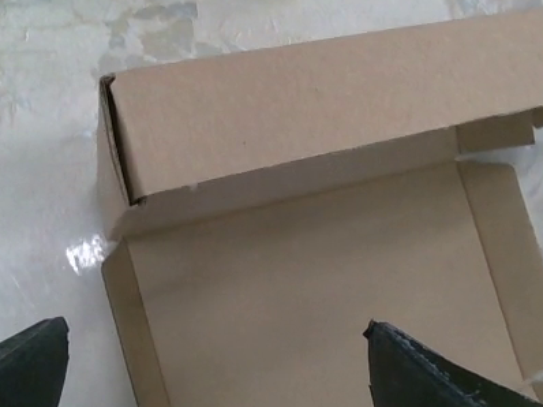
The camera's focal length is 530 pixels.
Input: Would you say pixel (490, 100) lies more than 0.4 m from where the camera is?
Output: No.
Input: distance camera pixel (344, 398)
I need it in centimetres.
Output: Approx. 26.0 cm.
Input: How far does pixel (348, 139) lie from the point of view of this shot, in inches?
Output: Approx. 5.3 in.
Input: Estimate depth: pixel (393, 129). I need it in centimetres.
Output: Approx. 13.9 cm.
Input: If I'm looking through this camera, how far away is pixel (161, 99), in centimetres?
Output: Approx. 12.5 cm.
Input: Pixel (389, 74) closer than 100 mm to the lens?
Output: No.
